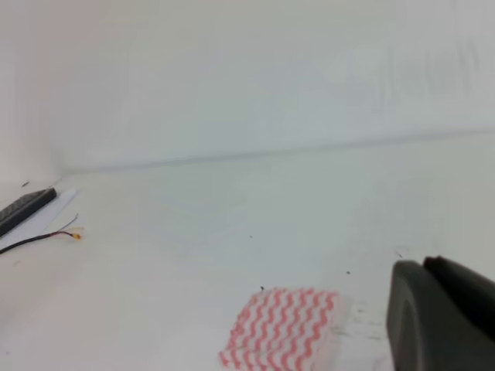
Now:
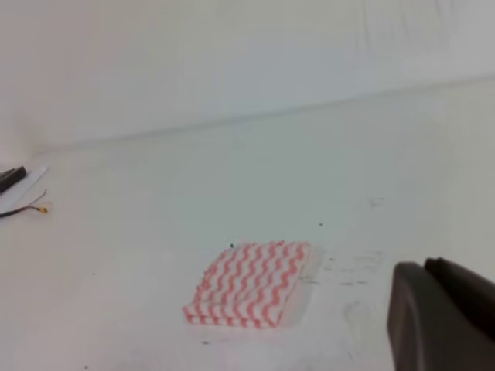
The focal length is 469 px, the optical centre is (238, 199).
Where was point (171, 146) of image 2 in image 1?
[198, 175]
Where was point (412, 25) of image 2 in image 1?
[437, 71]
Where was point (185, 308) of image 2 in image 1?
[221, 353]
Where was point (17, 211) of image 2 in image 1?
[49, 235]
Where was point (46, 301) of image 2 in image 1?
[85, 334]
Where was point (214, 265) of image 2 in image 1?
[247, 309]
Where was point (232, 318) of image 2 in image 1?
[266, 367]
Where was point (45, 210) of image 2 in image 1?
[78, 236]
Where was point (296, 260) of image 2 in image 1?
[326, 311]
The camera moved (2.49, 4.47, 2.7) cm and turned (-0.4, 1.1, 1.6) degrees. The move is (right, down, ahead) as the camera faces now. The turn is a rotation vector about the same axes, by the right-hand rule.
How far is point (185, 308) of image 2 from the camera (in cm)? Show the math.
Same point in image 1: (221, 353)
Lens distortion: small
Without the rotation = (221, 353) rotated by (0.4, -1.1, -1.6) degrees = (216, 350)
Disparity in y = 350 - 308 = 42 px
Pixels from centre = 350 - 199 = 151 px
Depth = (focal length * move down - pixels from centre * move ahead) / disparity = (469 * 4.47 - 151 * 2.7) / 42 = (2096.43 - 407.7) / 42 = 1688.73 / 42 = 40.2 cm
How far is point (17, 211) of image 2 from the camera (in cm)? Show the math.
Same point in image 1: (49, 235)
Lens distortion: small
Without the rotation = (49, 235) rotated by (0.4, -1.1, -1.6) degrees = (40, 237)
Disparity in y = 237 - 211 = 26 px
Pixels from centre = 237 - 199 = 38 px
Depth = (focal length * move down - pixels from centre * move ahead) / disparity = (469 * 4.47 - 38 * 2.7) / 26 = (2096.43 - 102.6) / 26 = 1993.83 / 26 = 76.7 cm
